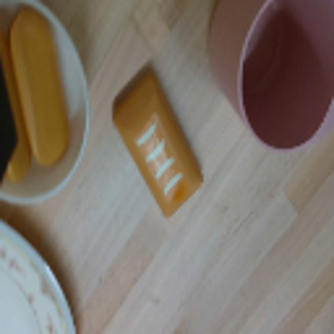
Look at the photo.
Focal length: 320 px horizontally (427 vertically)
Q: Tell me if the orange pastry near (157, 160) would slide into a 1.9 cm opening without touching the sides.
A: no
Q: Say which is more distant from the camera: the orange pastry near (157, 160) or the wooden table near (262, 249). Tell me briefly.
A: the wooden table
Q: What's the length of the vector from the pink mug near (280, 71) to the orange pastry near (157, 160)? Tell me briefly.
A: Roughly 13.5 cm in a straight line.
